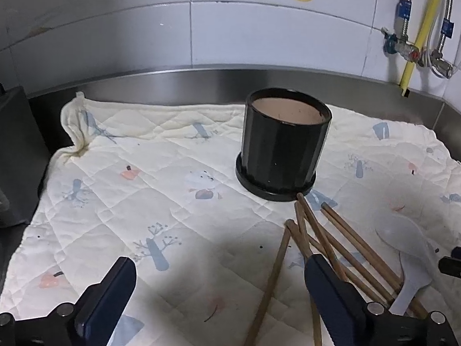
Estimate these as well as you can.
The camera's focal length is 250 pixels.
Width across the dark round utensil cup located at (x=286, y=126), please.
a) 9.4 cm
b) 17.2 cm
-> a) 9.4 cm
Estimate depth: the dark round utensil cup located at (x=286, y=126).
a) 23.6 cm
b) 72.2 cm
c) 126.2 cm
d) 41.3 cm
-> a) 23.6 cm
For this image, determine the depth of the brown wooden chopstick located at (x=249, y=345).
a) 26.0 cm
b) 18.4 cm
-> b) 18.4 cm
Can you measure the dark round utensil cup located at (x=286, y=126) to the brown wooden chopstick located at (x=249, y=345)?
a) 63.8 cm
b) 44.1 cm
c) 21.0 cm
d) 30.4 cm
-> c) 21.0 cm
